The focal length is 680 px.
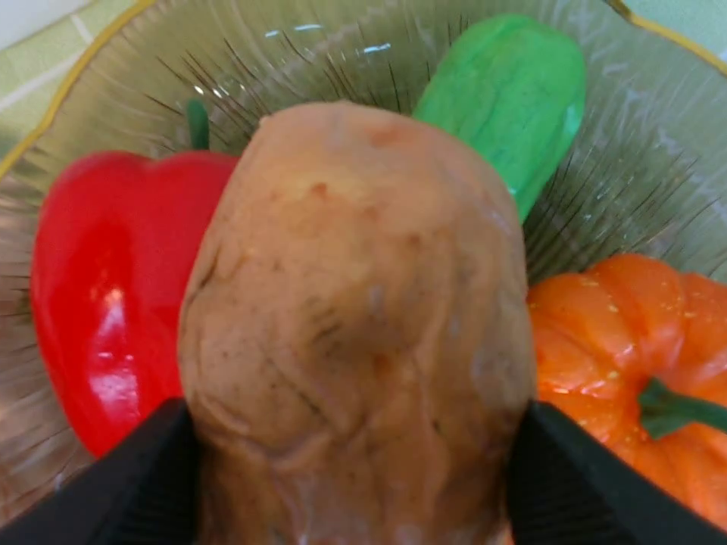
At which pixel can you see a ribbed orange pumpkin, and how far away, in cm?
(657, 355), 17.3 cm

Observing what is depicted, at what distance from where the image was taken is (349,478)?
0.10 m

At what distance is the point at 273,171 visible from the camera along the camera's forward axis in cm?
10.5

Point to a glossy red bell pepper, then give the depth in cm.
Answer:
[106, 303], 15.4 cm

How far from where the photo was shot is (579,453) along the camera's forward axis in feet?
0.31

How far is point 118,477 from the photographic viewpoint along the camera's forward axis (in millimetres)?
87

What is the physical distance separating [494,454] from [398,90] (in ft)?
0.50

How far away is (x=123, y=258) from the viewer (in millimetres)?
154

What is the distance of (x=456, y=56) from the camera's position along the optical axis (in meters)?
0.20

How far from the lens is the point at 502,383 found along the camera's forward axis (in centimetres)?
10.6

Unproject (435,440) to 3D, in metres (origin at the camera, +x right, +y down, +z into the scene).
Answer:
(0.010, 0.025, 0.099)

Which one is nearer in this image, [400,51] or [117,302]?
[117,302]

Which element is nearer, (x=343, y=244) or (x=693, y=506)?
(x=343, y=244)

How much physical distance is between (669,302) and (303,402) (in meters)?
0.12

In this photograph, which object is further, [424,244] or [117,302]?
[117,302]

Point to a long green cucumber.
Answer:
[507,99]

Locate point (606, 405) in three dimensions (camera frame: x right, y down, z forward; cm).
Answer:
(5.8, 3.2, 16.7)

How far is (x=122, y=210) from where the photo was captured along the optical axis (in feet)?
0.52

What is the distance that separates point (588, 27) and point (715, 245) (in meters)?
0.09

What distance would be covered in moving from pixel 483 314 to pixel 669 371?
0.308ft
